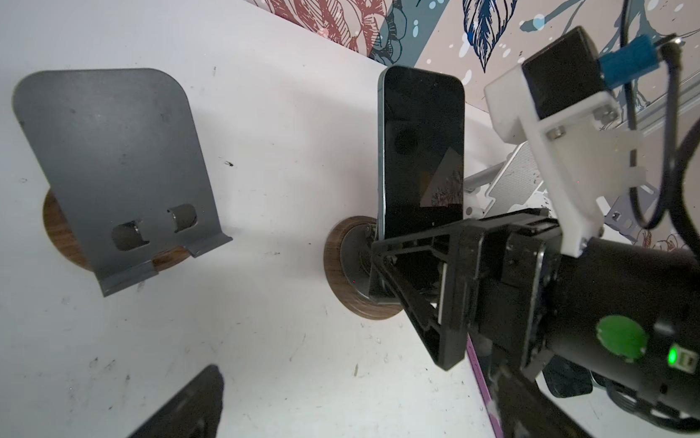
From where the picture was taken, the round wooden stand at (x=338, y=270) is about 24.2 cm away.
The glossy black phone at (x=422, y=153) is at a depth of 19.5 cm.
In this image, the depth of point (x=675, y=308) is roughly 9.6 cm.
Comparing point (x=449, y=276) with point (x=385, y=175), the nearer to the camera is point (x=449, y=276).
The camera sees point (x=164, y=60) at a depth of 27.4 cm.
From the lens, point (x=221, y=361) is about 18.4 cm away.
The camera is separated from point (x=292, y=236) by 24.7 cm.
The distance between the camera and point (x=285, y=121) comes out to 30.7 cm.
